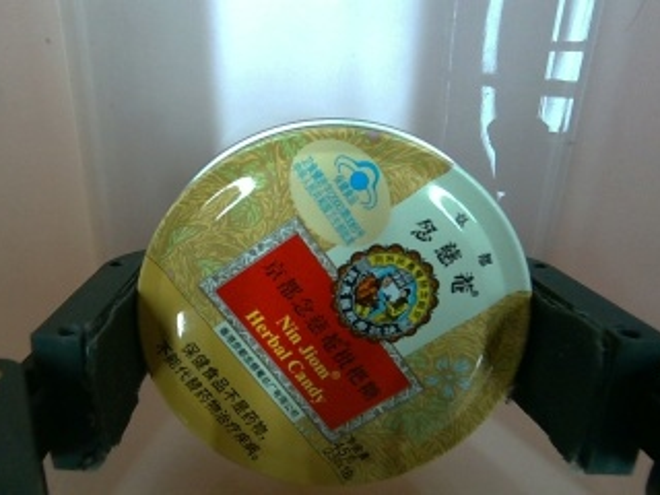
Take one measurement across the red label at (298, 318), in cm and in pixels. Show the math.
Real size ~ 3.0 cm
Opposite edges: (256, 262), (367, 409)
Size in the image = sqrt((367 - 256)**2 + (409 - 262)**2) = 184 px
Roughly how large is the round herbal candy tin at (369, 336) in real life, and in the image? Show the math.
Real size ~ 6.0 cm
Opposite edges: (190, 184), (475, 425)
Size in the image = sqrt((475 - 190)**2 + (425 - 184)**2) = 373 px
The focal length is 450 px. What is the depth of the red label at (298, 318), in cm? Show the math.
Distance from the camera = focal length * real size / size in the image = 450 * 3.0 / 184 = 7.3 cm
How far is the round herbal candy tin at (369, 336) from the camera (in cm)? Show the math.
Distance from the camera = focal length * real size / size in the image = 450 * 6.0 / 373 = 7.2 cm
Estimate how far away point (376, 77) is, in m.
0.124
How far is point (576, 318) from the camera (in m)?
0.062
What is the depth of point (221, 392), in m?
0.073
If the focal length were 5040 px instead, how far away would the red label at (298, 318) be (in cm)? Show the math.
Distance from the camera = focal length * real size / size in the image = 5040 * 3.0 / 184 = 82.2 cm
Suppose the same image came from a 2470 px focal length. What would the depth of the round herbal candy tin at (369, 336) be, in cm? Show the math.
Distance from the camera = focal length * real size / size in the image = 2470 * 6.0 / 373 = 39.7 cm
